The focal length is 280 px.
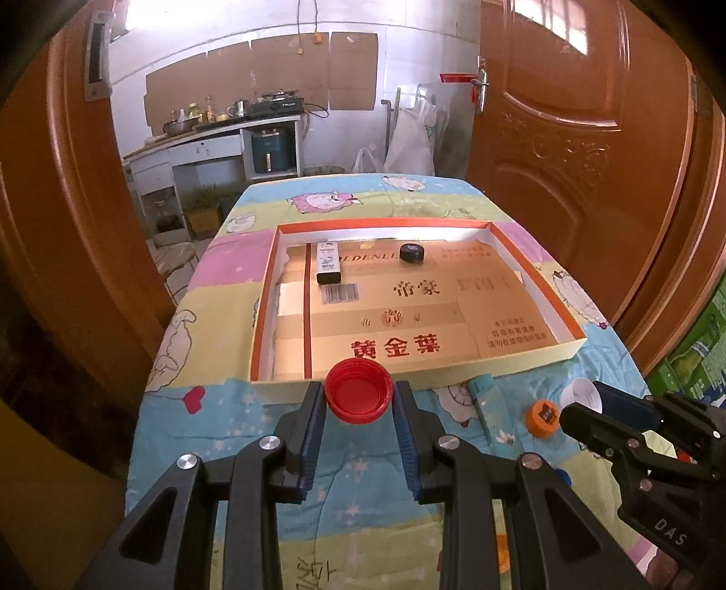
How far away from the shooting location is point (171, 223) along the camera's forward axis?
1.587 meters

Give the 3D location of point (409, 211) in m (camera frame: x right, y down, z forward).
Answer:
(0.082, -0.179, 0.442)

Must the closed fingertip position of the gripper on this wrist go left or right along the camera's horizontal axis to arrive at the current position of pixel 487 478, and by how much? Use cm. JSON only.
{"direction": "right", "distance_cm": 3.5}

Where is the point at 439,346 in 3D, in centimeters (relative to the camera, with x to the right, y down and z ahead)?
(7.0, 2.5, 23.9)

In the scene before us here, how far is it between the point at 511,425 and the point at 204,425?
0.231m

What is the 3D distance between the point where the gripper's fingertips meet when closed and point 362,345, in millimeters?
107

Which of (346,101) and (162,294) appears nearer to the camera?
(162,294)

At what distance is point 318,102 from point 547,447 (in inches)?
85.45

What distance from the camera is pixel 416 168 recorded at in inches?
51.88

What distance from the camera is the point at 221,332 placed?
0.794 feet

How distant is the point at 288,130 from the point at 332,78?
1.985 feet

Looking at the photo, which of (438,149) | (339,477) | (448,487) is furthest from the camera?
(438,149)

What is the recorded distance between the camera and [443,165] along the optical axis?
1.454 metres

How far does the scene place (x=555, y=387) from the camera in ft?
0.661

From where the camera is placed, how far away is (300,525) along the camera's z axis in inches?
5.31

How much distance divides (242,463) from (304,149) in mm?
2087

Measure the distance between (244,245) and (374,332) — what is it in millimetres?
232

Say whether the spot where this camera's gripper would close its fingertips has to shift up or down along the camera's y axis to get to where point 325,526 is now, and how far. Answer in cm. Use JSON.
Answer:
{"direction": "down", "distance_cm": 9.5}

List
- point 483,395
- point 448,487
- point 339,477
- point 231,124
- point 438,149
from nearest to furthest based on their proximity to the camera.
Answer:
point 448,487 → point 339,477 → point 483,395 → point 231,124 → point 438,149

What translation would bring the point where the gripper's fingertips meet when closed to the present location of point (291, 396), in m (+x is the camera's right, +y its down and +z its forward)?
(-0.049, 0.021, 0.057)

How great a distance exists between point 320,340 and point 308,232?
16.7cm

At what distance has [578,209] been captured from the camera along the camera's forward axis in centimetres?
49.7

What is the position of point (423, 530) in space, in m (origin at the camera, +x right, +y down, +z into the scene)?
(0.040, 0.134, 0.135)

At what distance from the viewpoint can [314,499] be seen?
0.149 m

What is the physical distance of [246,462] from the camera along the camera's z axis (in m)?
0.069

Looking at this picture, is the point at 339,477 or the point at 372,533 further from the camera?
the point at 339,477

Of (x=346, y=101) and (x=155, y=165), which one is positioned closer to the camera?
(x=155, y=165)
